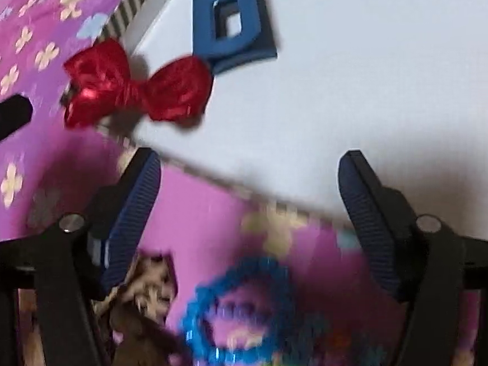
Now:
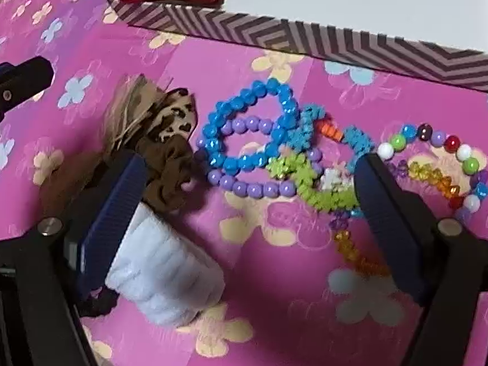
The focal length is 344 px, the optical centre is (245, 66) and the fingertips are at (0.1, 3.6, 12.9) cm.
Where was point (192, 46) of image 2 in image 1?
[168, 178]
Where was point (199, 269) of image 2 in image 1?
out of view
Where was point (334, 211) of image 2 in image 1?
out of view
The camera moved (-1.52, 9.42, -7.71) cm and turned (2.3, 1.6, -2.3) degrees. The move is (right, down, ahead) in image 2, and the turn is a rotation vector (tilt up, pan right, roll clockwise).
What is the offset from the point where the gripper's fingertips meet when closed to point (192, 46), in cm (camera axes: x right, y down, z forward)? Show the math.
In image 1: (168, 178)
Lens distortion: small
With the camera's turn undone = (168, 178) rotated by (-2.3, -1.6, 2.3) degrees = (152, 191)
Shift in y = 191 - 46 = 145 px
Pixels from centre = 191 - 66 = 125 px
Depth = (focal length * move down - pixels from centre * move ahead) / shift = (344 * 9.42 - 125 * (-7.71)) / 145 = (3240.48 - (-963.75)) / 145 = 4204.23 / 145 = 29.0 cm
Right of the camera = (x - centre x) * depth / focal length = (192 - 245) * 29.0 / 344 = -4.5 cm
Down from the camera = (y - centre y) * depth / focal length = (46 - 66) * 29.0 / 344 = -1.7 cm
Offset = (right, down, depth) - fingertips = (-4.5, -1.7, 29.0) - (0.1, 3.6, 12.9) = (-4.6, -5.3, 16.1) cm
Between the fingers? no
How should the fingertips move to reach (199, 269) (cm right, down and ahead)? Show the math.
In image 1: out of view, so can't triangulate
Depth by eye: about 14.6 cm
Right of the camera: about -2.3 cm
Down from the camera: about 9.9 cm
Offset = (right, down, depth) - fingertips = (-2.3, 9.9, 14.6) - (0.1, 3.6, 12.9) = (-2.4, 6.3, 1.7) cm
Between the fingers? no
